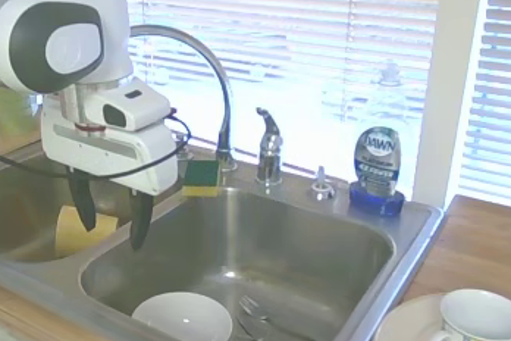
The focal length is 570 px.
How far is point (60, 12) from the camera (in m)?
0.53
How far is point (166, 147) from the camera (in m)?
0.63
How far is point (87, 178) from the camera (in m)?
0.74
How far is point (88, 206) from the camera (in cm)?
75.4
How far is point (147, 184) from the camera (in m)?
0.64
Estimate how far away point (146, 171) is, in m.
0.63
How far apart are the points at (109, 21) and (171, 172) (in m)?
0.18
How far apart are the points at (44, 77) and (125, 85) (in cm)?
12.2
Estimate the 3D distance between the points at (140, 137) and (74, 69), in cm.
10.5
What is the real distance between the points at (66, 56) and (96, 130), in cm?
12.9
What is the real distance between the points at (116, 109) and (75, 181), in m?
0.17
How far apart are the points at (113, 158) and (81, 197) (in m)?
0.11
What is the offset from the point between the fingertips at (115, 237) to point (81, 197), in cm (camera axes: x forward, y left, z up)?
-0.6, 4.3, 5.2
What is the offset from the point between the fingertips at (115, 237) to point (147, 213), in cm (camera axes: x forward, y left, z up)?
-4.9, -4.7, 3.4
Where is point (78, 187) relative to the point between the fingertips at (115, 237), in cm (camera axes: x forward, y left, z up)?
-1.0, 4.6, 6.6
